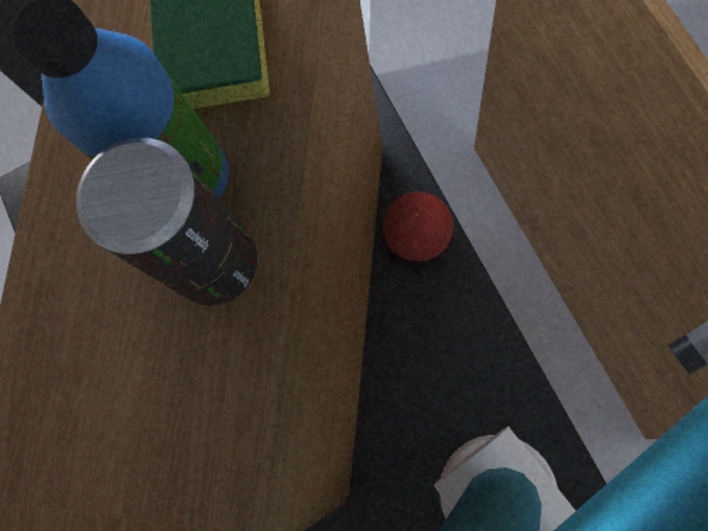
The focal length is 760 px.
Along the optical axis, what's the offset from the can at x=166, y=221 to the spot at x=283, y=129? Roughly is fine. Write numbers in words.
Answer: One hundred fifty millimetres
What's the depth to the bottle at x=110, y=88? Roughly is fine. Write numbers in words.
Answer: Three hundred twenty-five millimetres
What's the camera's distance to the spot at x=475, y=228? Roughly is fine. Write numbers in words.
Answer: One thousand eight hundred twenty-three millimetres
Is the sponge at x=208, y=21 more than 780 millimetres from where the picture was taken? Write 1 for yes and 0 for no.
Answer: 0
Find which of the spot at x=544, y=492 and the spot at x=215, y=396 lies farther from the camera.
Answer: The spot at x=544, y=492
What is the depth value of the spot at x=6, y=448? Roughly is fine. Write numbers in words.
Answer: Four hundred thirty-nine millimetres
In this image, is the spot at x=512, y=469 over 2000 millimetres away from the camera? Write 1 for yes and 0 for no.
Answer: 0
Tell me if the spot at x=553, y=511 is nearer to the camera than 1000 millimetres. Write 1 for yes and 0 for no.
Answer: 1
